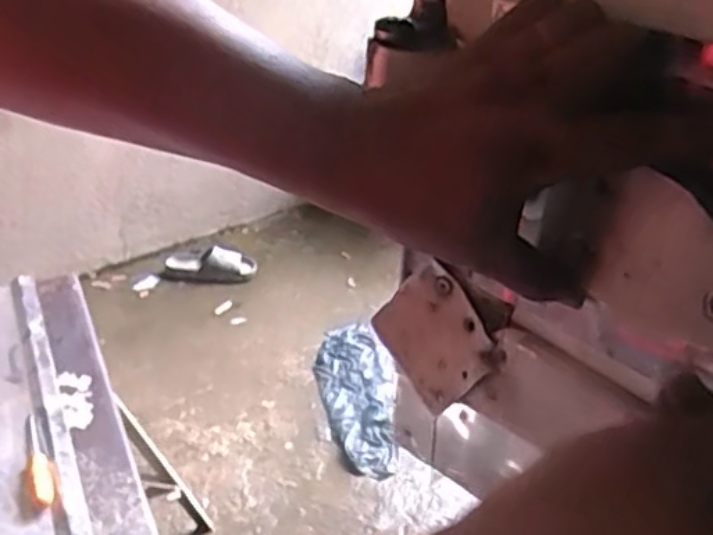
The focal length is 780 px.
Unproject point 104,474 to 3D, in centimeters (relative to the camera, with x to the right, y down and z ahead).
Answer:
(-30.6, 25.6, 97.4)

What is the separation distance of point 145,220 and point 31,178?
0.314 meters

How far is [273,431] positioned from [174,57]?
1453mm

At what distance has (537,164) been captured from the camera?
1.095ft

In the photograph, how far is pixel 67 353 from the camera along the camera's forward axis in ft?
3.868

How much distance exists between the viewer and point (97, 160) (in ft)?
6.829

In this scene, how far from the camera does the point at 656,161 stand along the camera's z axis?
0.333 m

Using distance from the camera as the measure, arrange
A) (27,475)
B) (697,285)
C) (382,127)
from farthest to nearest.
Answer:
(27,475) > (382,127) > (697,285)

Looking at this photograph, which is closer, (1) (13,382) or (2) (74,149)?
(1) (13,382)

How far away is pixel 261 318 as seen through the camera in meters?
2.074

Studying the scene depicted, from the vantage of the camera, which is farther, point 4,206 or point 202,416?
point 4,206

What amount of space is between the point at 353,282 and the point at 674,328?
1895mm

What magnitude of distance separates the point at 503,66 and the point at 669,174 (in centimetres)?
8.7

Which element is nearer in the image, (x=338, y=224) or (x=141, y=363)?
(x=141, y=363)

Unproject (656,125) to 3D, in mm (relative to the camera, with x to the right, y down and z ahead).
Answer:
(126, -59, 324)

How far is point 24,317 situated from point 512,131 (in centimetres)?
109.6

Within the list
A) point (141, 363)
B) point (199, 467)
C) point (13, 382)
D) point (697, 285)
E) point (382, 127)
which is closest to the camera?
point (697, 285)

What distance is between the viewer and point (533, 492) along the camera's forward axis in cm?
25.1

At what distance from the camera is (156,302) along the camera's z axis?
6.944ft

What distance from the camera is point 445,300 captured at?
1.663 ft

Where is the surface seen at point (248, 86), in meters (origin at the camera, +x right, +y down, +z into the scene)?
(-0.047, -0.080, 0.367)

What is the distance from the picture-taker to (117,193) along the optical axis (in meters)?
2.154

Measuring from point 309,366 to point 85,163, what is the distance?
0.764m
